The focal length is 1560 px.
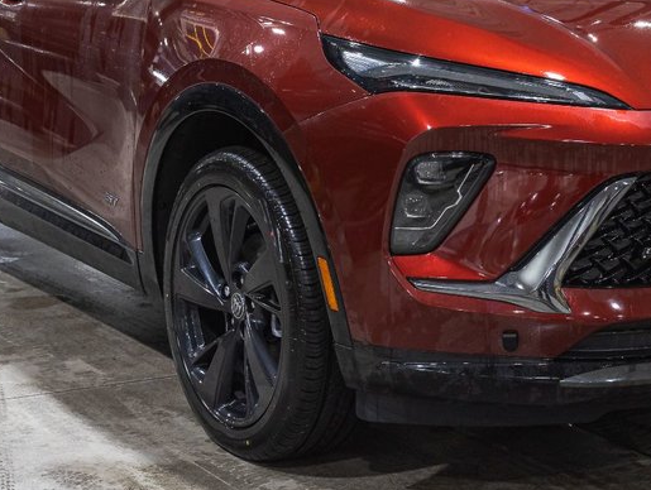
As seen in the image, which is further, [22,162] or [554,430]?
[22,162]

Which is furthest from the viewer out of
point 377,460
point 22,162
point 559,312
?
point 22,162

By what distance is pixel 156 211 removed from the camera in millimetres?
3853

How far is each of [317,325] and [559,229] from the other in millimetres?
601

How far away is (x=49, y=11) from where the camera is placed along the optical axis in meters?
4.24

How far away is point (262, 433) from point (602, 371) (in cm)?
86

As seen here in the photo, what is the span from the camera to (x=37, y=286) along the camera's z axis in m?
5.29

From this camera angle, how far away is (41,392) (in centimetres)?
416

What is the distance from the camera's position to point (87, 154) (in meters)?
4.12

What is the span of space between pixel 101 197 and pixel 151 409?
22.4 inches

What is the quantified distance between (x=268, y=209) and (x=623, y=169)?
2.64ft

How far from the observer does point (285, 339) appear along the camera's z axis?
3333 mm

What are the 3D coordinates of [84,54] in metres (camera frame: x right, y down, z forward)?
(-0.63, -0.49, 4.06)

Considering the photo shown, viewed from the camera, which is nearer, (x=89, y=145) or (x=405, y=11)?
(x=405, y=11)

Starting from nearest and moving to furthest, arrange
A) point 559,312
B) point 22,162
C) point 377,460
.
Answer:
point 559,312 → point 377,460 → point 22,162

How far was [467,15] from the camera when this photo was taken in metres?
3.19

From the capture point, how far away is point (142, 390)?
4.16m

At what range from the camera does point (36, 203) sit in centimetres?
446

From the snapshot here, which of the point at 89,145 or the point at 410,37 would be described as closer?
the point at 410,37

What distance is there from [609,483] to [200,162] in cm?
118

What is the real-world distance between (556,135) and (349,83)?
46 centimetres

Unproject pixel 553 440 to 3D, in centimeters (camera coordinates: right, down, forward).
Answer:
(55, 47, 374)

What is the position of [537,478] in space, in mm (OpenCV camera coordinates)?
(477, 523, 3507)
